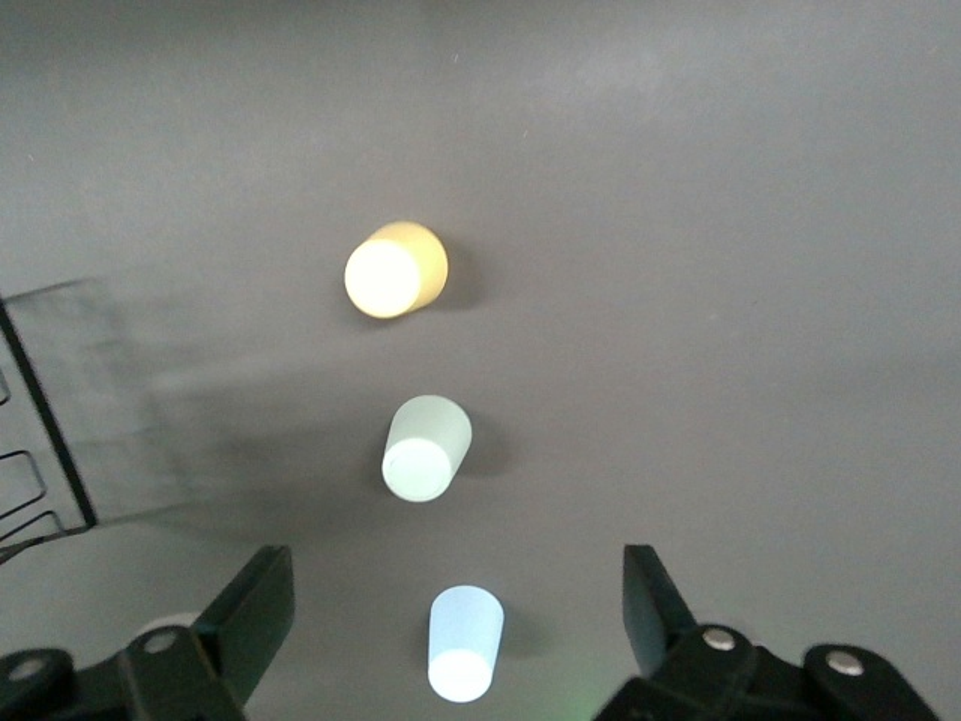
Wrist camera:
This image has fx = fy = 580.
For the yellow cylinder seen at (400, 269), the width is 66 mm.
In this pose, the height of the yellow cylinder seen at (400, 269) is 86 mm.
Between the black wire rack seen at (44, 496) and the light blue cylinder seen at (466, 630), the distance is 446 mm.
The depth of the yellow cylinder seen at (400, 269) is 427 mm.
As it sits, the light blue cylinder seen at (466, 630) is 93 mm tall.
